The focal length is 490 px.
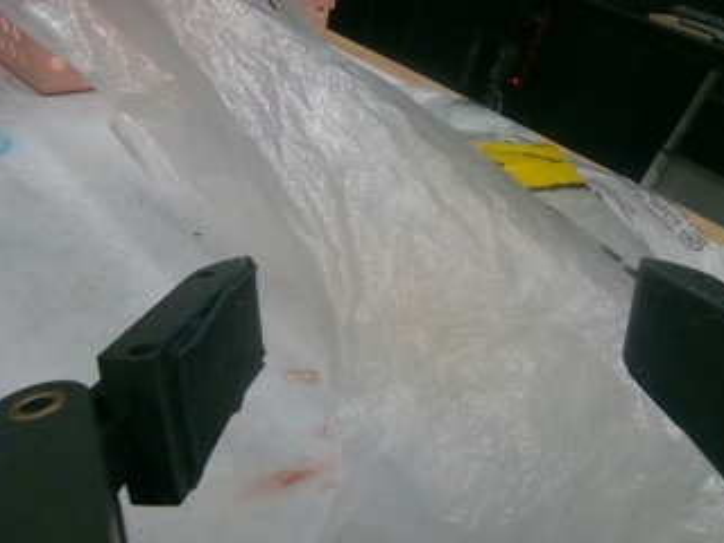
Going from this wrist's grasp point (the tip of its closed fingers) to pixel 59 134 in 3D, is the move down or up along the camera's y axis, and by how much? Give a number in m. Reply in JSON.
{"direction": "up", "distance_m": 0.092}

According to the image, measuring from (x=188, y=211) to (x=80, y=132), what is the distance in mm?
111

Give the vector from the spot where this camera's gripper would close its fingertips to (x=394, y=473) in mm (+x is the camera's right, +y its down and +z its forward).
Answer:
(-6, 68, 68)

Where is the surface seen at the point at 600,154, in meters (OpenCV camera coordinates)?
(0.858, -0.419, 1.695)

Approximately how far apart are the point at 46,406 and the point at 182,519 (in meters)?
0.112

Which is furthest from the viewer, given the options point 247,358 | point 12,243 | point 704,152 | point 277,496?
point 704,152

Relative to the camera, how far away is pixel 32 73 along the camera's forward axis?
1.150 feet

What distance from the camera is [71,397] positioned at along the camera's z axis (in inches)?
2.56

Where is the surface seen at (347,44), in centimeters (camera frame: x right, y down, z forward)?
(-1.8, -30.3, 65.7)

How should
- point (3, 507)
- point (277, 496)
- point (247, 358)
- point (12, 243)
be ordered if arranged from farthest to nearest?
1. point (12, 243)
2. point (277, 496)
3. point (247, 358)
4. point (3, 507)

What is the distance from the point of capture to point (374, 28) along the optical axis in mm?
1480

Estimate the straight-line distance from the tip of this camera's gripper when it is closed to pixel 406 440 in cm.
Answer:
9.6

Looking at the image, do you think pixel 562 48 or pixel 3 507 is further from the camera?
pixel 562 48

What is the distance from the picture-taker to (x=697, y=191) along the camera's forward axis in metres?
1.430

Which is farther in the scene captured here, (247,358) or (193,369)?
(247,358)

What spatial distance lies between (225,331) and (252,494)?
0.104m

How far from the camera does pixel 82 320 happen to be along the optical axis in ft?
0.698

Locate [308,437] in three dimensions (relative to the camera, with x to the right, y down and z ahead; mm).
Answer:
(-20, 63, 187)

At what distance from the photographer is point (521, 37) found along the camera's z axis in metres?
1.890

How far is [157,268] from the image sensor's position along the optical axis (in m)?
0.244

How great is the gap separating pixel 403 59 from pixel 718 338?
5.089 ft

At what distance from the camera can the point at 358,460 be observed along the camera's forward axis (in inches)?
7.18

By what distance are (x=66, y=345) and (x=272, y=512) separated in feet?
0.349

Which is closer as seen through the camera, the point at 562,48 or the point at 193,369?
the point at 193,369

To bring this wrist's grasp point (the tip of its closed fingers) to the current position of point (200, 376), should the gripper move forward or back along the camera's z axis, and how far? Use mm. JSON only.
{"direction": "back", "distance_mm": 34}

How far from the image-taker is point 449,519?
169 mm

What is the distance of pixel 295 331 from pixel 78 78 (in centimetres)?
27.3
